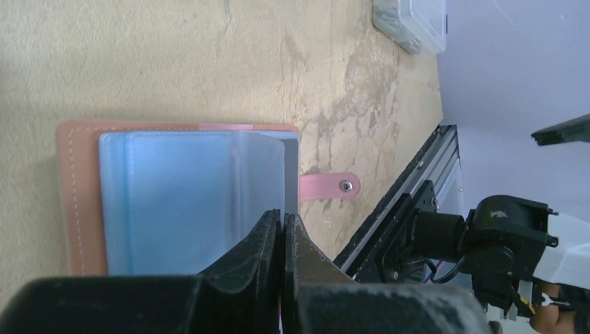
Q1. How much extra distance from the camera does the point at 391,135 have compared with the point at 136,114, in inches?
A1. about 9.3 inches

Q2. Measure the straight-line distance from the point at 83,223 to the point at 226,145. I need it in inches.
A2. about 2.8 inches

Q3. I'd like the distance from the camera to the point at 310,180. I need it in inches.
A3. about 10.2 inches

